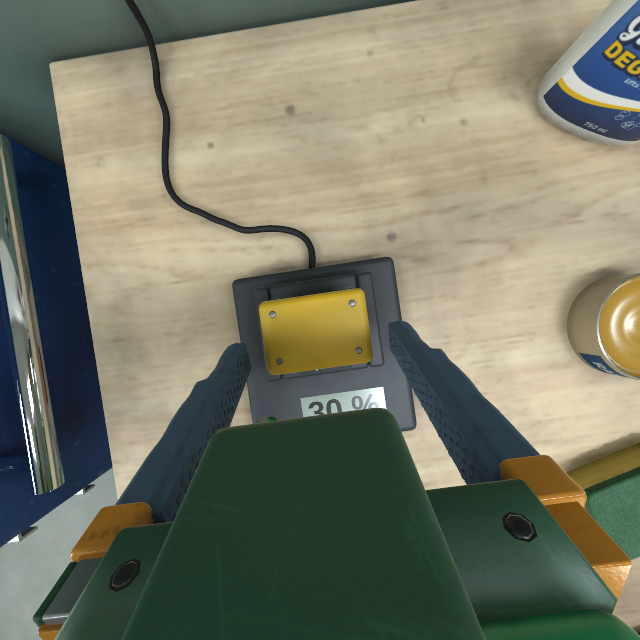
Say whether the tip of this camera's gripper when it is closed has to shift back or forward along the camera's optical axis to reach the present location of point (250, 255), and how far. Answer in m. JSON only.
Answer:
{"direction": "forward", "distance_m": 0.107}

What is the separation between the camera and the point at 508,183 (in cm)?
27.0

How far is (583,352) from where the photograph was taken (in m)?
0.261

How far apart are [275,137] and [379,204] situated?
0.379ft

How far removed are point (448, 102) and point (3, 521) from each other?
601mm

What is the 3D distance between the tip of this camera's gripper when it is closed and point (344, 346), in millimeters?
16

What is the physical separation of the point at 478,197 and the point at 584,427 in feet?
0.772

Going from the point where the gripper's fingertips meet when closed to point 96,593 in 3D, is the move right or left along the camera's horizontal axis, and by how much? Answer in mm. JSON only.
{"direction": "left", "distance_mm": 36}

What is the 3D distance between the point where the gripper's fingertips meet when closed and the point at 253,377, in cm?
10.2

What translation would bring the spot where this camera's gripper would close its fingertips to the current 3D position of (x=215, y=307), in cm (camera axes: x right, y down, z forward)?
(-9.8, -2.6, 10.9)

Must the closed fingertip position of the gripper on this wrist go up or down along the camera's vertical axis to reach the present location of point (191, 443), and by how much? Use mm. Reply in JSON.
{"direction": "down", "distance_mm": 25}

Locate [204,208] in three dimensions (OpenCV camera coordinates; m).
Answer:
(-0.109, -0.105, 0.276)

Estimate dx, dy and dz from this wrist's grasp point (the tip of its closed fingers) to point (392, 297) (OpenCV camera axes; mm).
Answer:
(61, -33, 76)

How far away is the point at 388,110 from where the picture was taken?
271 millimetres

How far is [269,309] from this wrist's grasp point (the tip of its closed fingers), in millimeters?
34

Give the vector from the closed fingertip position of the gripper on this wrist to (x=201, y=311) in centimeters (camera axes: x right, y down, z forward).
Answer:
(-11.1, -2.3, 10.9)

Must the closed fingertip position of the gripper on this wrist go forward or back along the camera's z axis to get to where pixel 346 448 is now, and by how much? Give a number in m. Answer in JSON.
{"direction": "back", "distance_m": 0.127}

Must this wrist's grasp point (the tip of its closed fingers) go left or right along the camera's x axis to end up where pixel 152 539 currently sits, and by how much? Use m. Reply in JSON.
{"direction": "left", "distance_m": 0.031}

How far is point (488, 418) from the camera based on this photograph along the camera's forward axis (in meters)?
0.085

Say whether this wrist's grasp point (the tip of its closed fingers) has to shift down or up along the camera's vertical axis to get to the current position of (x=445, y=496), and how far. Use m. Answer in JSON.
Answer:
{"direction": "down", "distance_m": 0.019}
